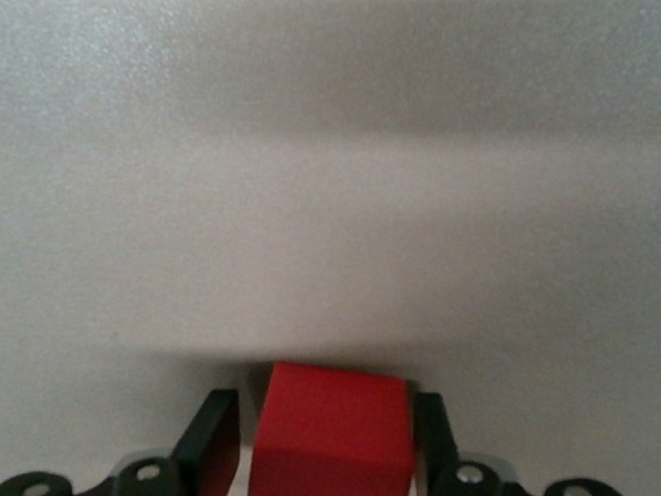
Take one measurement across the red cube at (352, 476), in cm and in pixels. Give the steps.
Real size ≈ 3.6 cm
Edge pixels: (250, 465), (410, 483)
Size in pixels = √((410 - 250)² + (483 - 465)²) = 161 px
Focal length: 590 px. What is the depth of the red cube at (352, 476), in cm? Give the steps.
Depth = focal length × real size / size in pixels = 590 × 3.6 / 161 = 13.2 cm
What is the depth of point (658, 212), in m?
0.140
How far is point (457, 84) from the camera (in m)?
0.133
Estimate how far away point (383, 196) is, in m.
0.140
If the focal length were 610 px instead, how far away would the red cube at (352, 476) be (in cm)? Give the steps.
Depth = focal length × real size / size in pixels = 610 × 3.6 / 161 = 13.6 cm
